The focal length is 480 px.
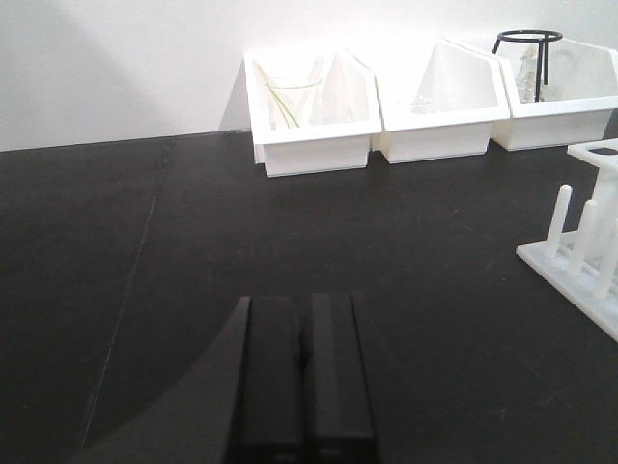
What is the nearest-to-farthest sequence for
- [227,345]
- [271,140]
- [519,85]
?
[227,345], [271,140], [519,85]

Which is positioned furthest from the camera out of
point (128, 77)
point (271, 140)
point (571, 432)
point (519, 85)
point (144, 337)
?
point (128, 77)

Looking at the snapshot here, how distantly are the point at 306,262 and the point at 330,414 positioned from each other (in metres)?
0.36

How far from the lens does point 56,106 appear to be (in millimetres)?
741

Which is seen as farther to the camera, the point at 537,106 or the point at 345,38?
the point at 345,38

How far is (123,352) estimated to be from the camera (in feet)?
1.15

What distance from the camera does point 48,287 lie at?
427 mm

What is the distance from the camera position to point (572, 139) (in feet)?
2.08

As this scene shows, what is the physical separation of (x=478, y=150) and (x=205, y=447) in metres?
0.63

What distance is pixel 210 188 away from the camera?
23.31 inches

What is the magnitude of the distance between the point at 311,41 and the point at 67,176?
41.1cm

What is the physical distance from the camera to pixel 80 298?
0.41 metres

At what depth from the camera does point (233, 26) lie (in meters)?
0.72

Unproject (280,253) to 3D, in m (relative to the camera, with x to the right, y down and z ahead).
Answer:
(-0.017, 0.041, 0.454)

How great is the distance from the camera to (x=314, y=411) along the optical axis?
7.7 cm

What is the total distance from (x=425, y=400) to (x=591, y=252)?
0.19m

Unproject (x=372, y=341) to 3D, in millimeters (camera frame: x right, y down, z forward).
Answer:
(15, 26, 94)

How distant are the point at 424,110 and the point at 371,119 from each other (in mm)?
245

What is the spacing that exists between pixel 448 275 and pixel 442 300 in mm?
33

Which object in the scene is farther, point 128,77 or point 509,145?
point 128,77

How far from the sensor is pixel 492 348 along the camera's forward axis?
0.33 meters

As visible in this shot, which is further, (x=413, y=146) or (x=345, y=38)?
(x=345, y=38)

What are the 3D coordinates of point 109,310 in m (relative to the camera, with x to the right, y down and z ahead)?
(-0.155, 0.082, 0.395)
